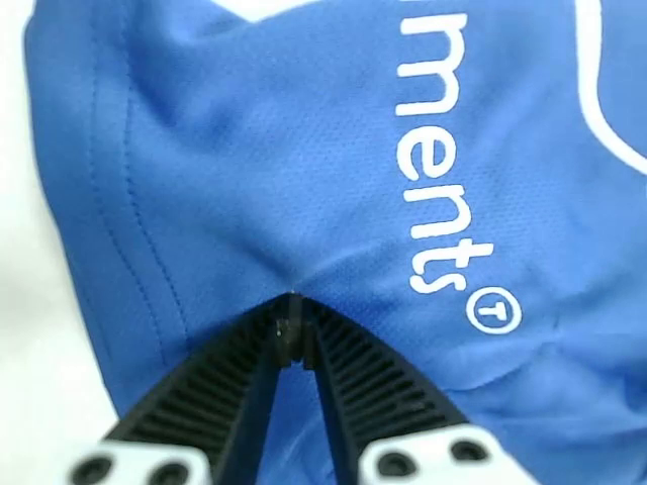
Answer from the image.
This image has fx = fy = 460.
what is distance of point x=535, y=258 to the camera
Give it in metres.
Its depth is about 0.130 m.
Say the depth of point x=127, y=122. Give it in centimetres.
Somewhere near 10.5 cm.
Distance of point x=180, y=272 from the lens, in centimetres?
Around 11.9 cm.
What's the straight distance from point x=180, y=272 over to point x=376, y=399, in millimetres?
It comes to 60 mm.
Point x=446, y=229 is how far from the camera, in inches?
It's about 4.9 in away.
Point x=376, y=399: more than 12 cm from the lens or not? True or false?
false
